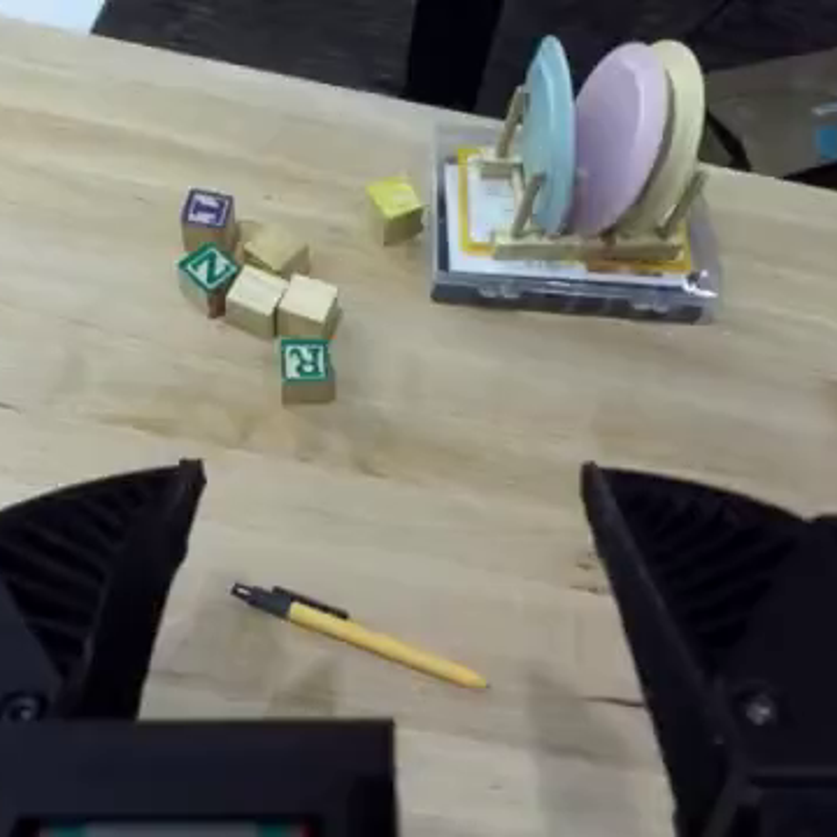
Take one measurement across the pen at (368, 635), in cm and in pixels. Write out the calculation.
Actual size ≈ 14.5 cm
Opposite edges: (235, 585), (485, 680)
Apparent size = √((485 − 235)² + (680 − 585)²) = 267 px
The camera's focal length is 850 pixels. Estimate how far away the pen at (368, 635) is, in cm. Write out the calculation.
Distance from the camera = focal length × actual size / apparent size = 850 × 14.5 / 267 = 46.2 cm
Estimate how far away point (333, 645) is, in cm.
46.5
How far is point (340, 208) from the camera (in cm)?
60.6
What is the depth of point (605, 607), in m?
0.492
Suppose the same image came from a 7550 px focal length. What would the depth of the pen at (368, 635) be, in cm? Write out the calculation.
Distance from the camera = focal length × actual size / apparent size = 7550 × 14.5 / 267 = 410.0 cm
